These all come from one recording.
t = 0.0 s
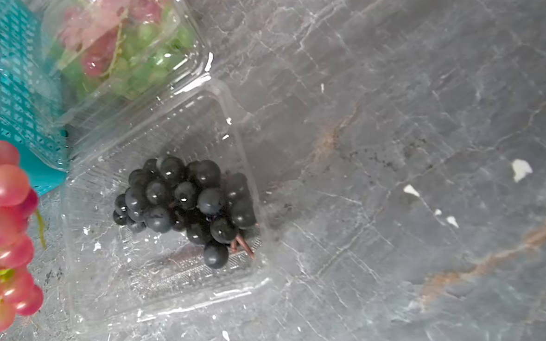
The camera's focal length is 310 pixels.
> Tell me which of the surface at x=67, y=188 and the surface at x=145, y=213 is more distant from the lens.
Probably the surface at x=67, y=188.
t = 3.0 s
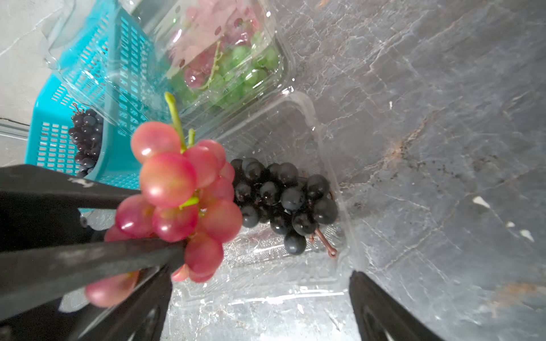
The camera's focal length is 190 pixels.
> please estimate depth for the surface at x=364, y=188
About 16 centimetres from the camera.
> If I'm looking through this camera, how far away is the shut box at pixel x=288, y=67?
I'd say 22 centimetres.
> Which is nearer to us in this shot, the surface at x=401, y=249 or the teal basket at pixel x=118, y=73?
The closer one is the surface at x=401, y=249.
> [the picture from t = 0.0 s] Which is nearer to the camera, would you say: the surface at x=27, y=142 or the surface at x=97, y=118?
It looks like the surface at x=27, y=142 is nearer.
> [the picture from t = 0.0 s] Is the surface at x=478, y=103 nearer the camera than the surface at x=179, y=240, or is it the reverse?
That's the surface at x=478, y=103.
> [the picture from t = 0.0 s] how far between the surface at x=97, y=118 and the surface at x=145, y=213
Just about 17 centimetres.
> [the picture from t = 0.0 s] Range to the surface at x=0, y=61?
Its depth is about 23 centimetres.
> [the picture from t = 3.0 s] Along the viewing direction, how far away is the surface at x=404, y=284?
Looks like 14 centimetres.
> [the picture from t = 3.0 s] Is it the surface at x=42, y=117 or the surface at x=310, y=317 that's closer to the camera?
Should be the surface at x=310, y=317.
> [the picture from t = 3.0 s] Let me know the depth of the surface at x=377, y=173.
16 centimetres.
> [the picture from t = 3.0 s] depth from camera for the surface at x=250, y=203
16 centimetres from the camera.
